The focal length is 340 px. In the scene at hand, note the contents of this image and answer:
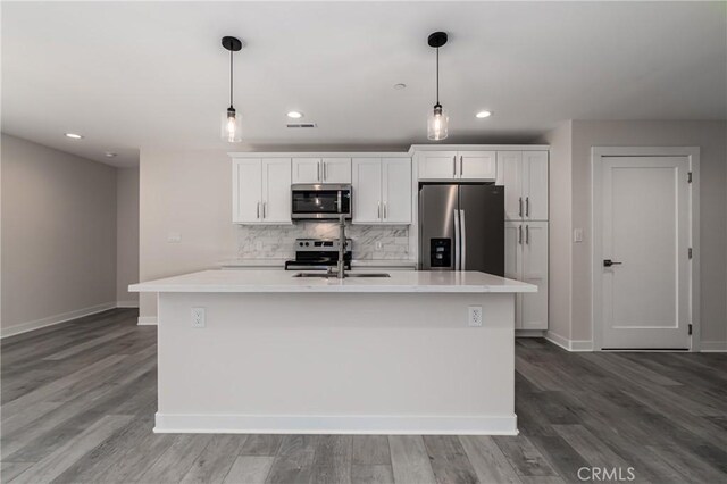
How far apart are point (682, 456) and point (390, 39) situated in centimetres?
280

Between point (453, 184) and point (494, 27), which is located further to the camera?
point (453, 184)

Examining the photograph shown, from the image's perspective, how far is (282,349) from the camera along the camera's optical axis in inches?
79.8

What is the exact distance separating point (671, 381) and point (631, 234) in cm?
146

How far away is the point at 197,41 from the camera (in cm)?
214

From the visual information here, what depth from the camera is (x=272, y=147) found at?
14.8ft

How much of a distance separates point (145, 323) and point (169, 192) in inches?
69.1

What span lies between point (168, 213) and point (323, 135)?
2.35 metres

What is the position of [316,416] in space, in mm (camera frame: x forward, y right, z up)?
(2016, -276, -1021)

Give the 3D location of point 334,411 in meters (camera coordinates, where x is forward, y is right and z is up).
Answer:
(2.02, -0.17, -1.00)

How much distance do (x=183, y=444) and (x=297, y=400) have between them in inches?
24.8

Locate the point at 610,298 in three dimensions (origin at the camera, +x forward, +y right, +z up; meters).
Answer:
(3.55, 2.55, -0.58)

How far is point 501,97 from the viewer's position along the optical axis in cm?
300

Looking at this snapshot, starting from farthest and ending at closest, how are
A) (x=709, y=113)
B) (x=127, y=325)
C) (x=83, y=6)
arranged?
(x=127, y=325) → (x=709, y=113) → (x=83, y=6)

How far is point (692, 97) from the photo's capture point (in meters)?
2.97

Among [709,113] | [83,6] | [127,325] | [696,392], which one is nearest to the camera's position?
[83,6]

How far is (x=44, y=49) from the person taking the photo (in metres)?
2.24

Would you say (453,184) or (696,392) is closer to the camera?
(696,392)

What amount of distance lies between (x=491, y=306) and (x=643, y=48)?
6.44 ft

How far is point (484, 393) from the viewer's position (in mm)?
2006

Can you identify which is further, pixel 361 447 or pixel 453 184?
pixel 453 184

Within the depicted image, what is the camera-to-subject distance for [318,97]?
301 centimetres

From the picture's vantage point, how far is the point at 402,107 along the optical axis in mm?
3217
